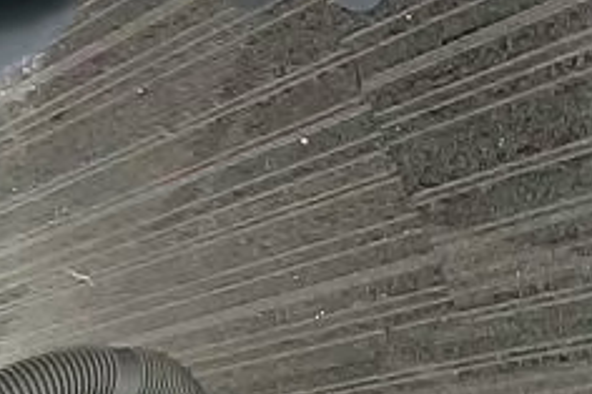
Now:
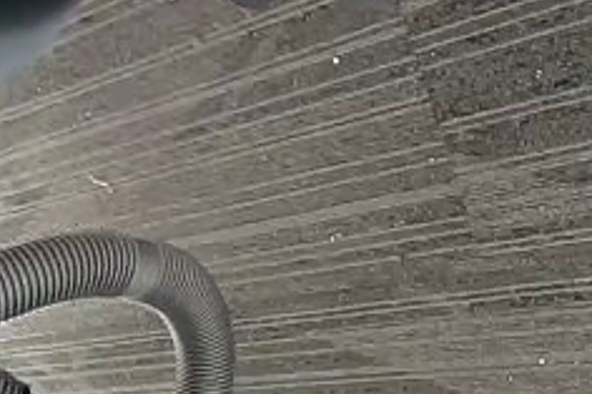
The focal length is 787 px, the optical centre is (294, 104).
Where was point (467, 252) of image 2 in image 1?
[450, 320]
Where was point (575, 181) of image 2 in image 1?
[547, 244]
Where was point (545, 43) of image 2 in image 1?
[504, 112]
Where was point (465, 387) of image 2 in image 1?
out of view
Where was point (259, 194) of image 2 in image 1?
[240, 277]
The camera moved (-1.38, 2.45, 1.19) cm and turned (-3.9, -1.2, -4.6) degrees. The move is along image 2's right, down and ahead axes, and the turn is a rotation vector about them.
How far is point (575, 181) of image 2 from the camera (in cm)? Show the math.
Match in image 1: (547, 244)
Lens distortion: small
Without the rotation = (547, 244) rotated by (3.9, 1.2, 4.6) degrees = (553, 210)
Disparity in y = 210 - 181 = 29 px
Pixels from centre = 210 - 104 = 106 px
Depth = (focal length * move down - pixels from centre * move ahead) / disparity = (787 * 2.45 - 106 * 1.19) / 29 = (1928.15 - 126.14) / 29 = 1802.01 / 29 = 62.1 cm
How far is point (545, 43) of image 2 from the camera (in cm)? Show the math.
Match in image 1: (504, 112)
Lens distortion: small
Without the rotation = (504, 112) rotated by (3.9, 1.2, 4.6) degrees = (523, 76)
Disparity in y = 76 - 43 = 33 px
Pixels from centre = 76 - 104 = -28 px
Depth = (focal length * move down - pixels from centre * move ahead) / disparity = (787 * 2.45 - (-28) * 1.19) / 33 = (1928.15 - (-33.32)) / 33 = 1961.47 / 33 = 59.4 cm
